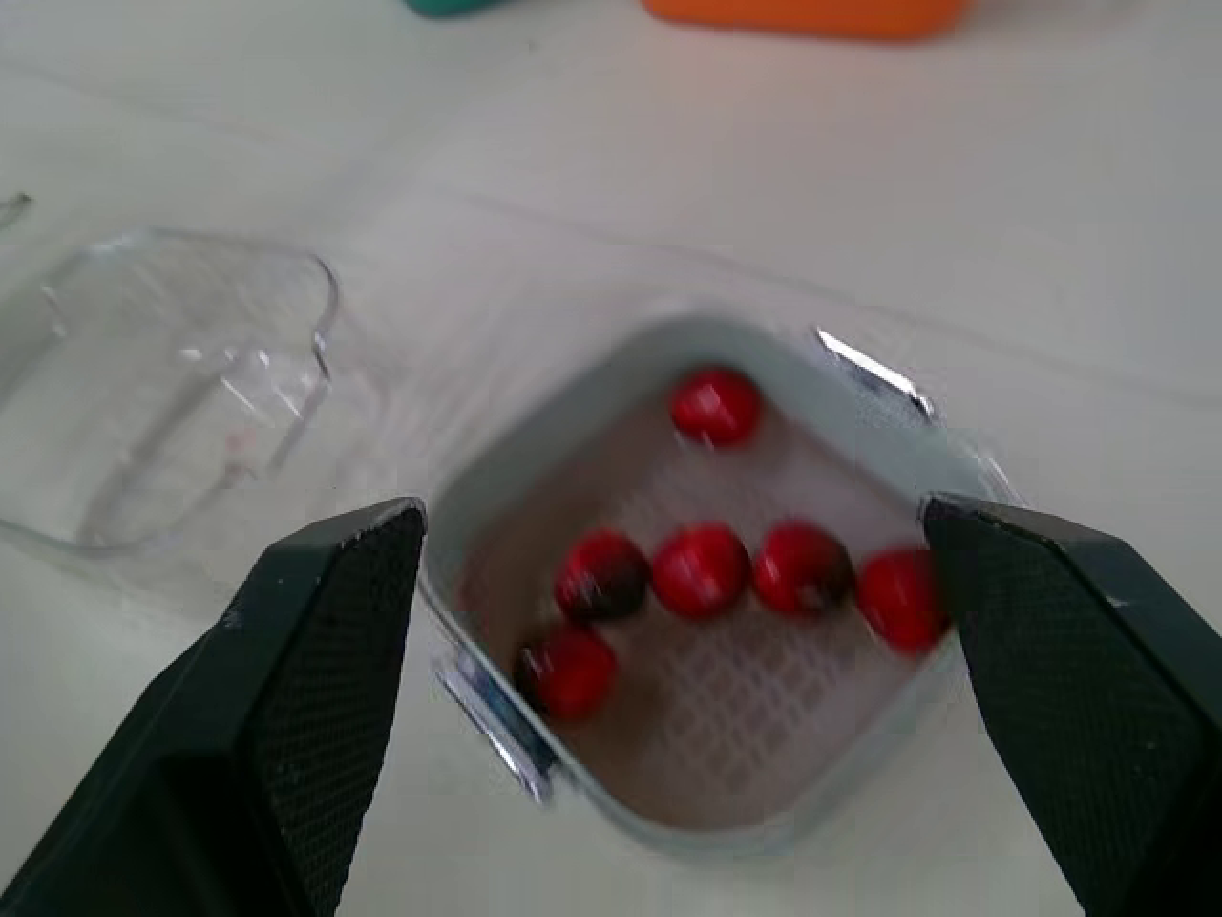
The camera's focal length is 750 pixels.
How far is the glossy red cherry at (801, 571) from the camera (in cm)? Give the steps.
Actual size ≈ 3.0 cm
Opposite edges: (760, 550), (847, 594)
Size in the image = √((847 - 760)² + (594 - 550)²) = 97 px
Depth = focal length × actual size / size in the image = 750 × 3.0 / 97 = 23.2 cm
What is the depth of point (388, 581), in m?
0.09
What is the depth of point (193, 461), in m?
0.37
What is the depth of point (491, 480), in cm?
25.7
